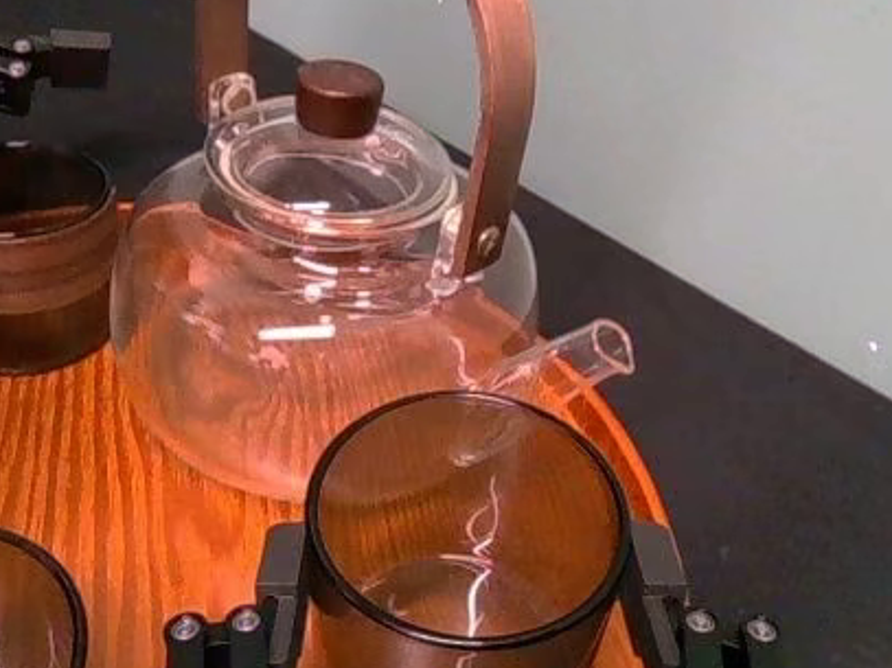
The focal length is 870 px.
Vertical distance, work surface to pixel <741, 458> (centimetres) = 0
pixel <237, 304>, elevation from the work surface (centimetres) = 7
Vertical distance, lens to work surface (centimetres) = 22
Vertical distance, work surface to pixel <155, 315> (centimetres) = 6
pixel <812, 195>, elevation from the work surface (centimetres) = 6
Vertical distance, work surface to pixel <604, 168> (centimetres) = 3
